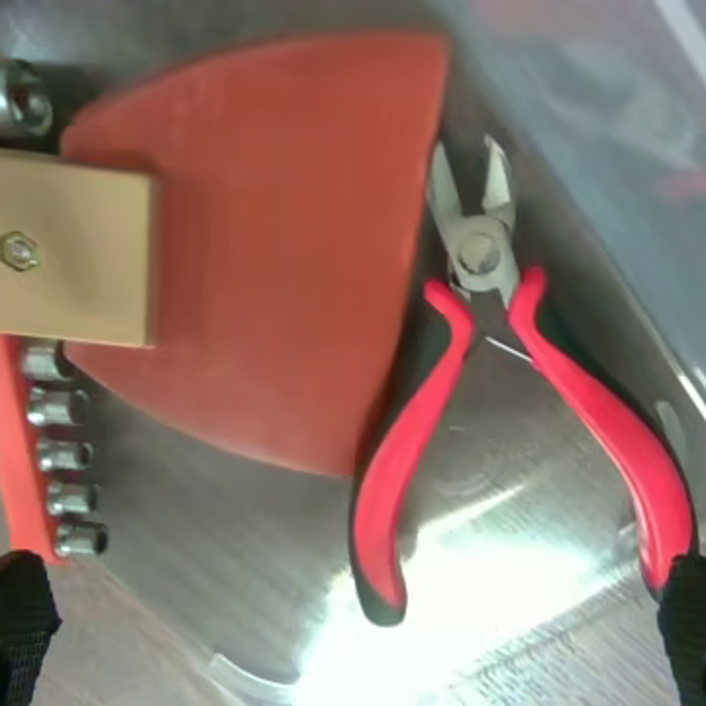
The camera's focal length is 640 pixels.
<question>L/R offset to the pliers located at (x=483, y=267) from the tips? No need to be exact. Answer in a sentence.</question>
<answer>Laterally, the pliers located at (x=483, y=267) lies away from the gripper tips by 3cm to the right.</answer>
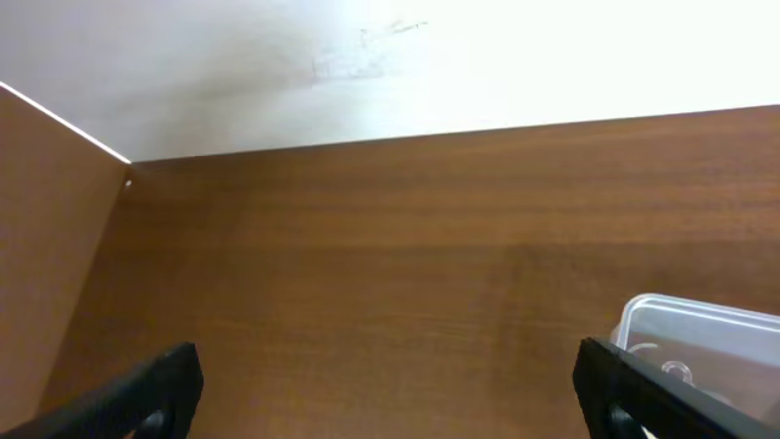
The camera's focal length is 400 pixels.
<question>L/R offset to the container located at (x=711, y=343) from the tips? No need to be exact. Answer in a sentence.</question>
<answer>Laterally, the container located at (x=711, y=343) lies away from the gripper tips by 27cm to the right.</answer>
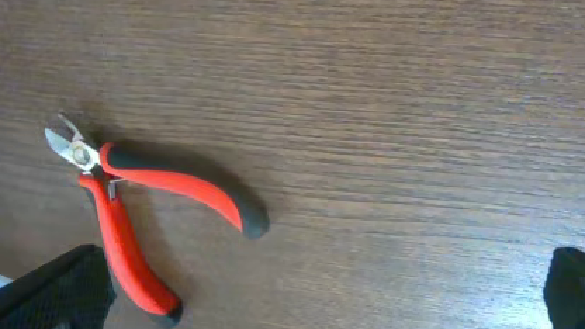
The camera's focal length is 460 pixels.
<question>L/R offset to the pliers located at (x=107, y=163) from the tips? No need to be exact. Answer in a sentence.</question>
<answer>Laterally, the pliers located at (x=107, y=163) lies away from the gripper tips by 10cm to the left.</answer>
